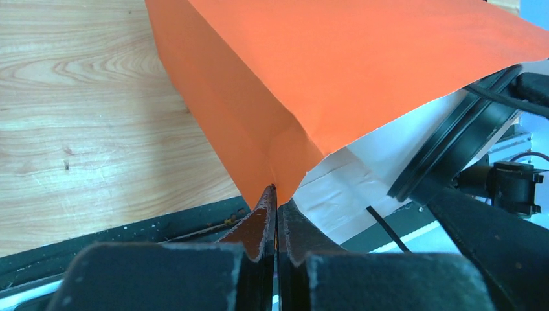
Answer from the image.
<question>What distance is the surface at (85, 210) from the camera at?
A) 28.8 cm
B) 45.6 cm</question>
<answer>A)</answer>
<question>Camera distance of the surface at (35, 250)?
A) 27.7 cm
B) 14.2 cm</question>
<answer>A)</answer>
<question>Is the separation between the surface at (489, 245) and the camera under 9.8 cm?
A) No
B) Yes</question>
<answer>A)</answer>
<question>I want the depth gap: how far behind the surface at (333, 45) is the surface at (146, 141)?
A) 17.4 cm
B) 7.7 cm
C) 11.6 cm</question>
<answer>A)</answer>
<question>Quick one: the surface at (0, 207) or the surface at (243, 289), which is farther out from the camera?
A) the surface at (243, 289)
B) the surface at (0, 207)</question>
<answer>B)</answer>
